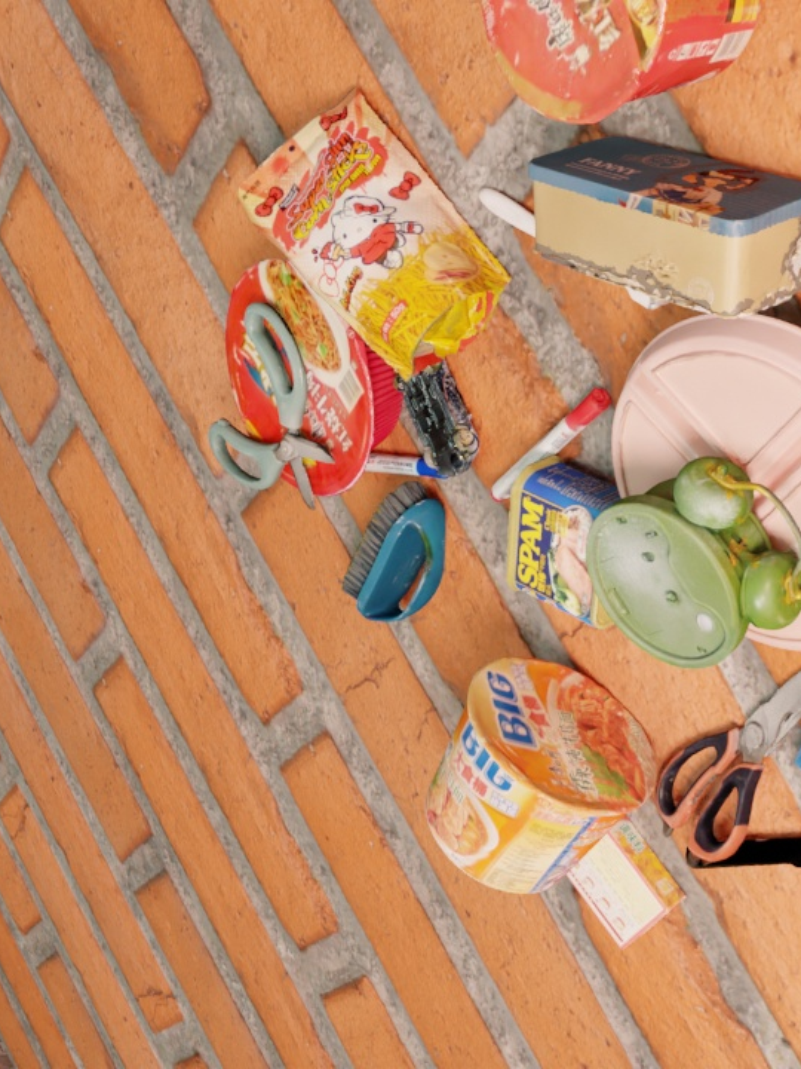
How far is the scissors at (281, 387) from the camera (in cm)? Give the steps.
Edge pixels: (261, 302), (261, 490)
True span parallel to the image plane ~ 15.3 cm
Span in pixels = 490 - 302 = 188 px
Focal length ~ 1360 px
Depth = focal length * true span / span in pixels = 1360 * 15.3 / 188 = 110.7 cm
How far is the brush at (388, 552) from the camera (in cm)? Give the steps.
Edge pixels: (433, 496), (369, 619)
True span parallel to the image plane ~ 11.3 cm
Span in pixels = sqrt((433 - 369)**2 + (619 - 496)**2) = 139 px
Depth = focal length * true span / span in pixels = 1360 * 11.3 / 139 = 110.6 cm
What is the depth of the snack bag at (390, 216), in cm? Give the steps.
Edge pixels: (290, 138), (462, 346)
True span parallel to the image plane ~ 19.7 cm
Span in pixels = sqrt((462 - 290)**2 + (346 - 138)**2) = 270 px
Depth = focal length * true span / span in pixels = 1360 * 19.7 / 270 = 99.2 cm
